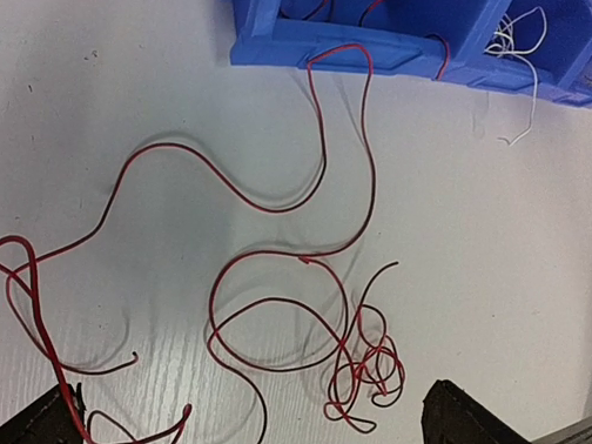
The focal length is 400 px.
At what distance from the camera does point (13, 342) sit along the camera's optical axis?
0.564 feet

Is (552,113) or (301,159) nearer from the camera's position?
(301,159)

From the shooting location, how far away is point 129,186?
204 millimetres

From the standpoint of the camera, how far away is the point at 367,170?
270 mm

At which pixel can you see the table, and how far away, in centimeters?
(32, 73), 18.1 centimeters

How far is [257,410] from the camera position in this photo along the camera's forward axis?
0.229 m

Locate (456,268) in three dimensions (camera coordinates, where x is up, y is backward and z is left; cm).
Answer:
(-3.7, -30.3, -12.8)

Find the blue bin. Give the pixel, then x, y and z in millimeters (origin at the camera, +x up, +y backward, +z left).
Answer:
(360, 49), at (97, -213, -38)

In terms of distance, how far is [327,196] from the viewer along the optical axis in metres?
0.255

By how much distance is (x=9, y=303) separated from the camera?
173 mm

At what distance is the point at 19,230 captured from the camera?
17.7cm

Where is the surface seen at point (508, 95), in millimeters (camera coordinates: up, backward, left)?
(123, -352, -216)

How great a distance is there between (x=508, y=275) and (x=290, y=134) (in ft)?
0.789

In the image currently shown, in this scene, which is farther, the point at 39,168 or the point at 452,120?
the point at 452,120

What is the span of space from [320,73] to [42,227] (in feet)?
0.652

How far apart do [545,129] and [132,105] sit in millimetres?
412

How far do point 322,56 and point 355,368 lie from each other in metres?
0.198

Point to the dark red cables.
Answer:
[280,300]

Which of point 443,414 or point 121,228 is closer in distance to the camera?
point 443,414

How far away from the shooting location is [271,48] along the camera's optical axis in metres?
0.194
